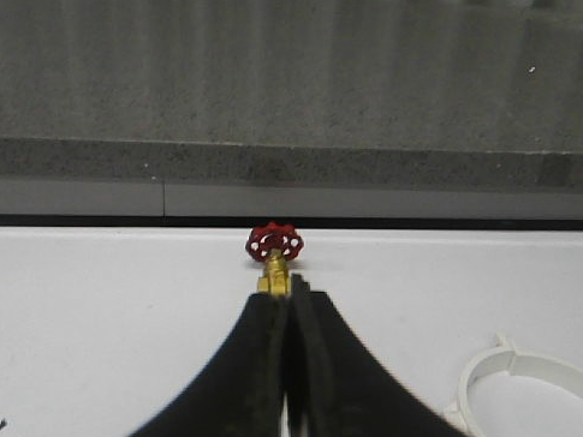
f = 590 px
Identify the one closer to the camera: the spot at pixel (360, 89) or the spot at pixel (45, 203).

The spot at pixel (45, 203).

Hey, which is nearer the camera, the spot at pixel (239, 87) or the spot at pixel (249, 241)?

The spot at pixel (249, 241).

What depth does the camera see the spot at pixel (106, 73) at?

67.1 cm.

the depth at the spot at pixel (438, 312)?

51.5 cm.

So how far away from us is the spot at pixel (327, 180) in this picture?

57.3 cm.

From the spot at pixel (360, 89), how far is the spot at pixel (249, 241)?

25.6 cm.

